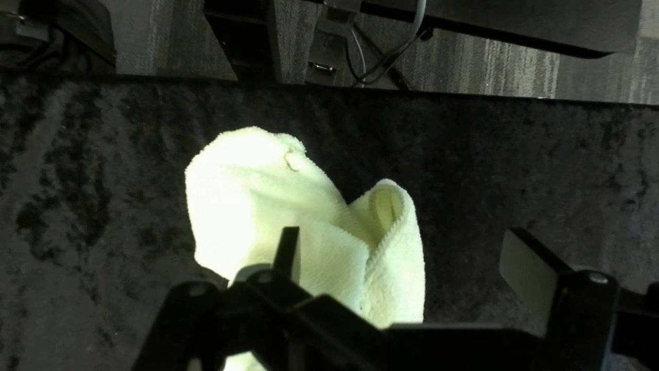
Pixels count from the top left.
What depth does the camera see the surface at (409, 162) at in inches? Roughly is fine. Digits only.
10
distance from the surface at (602, 309) to the surface at (165, 348) in inches? Roughly is fine. Digits only.
4
Is the surface at (155, 48) nearer the camera than the surface at (602, 309), or is it the reverse?
surface at (602, 309)
what's the real distance the surface at (155, 48) to the surface at (409, 162)
I need it in inches. Roughly is fine. Digits only.
41
the depth at the surface at (165, 348) in inches? Roughly is fine. Digits only.
3
What distance separates the surface at (166, 343) from the camera in inches? Roughly is fine. Digits only.
3
Is the surface at (369, 58) out past 31 inches from the camera? (Y/N)
Y
Say whether the surface at (308, 89) is located less than 16 inches from the camera that shot this. (Y/N)
Y
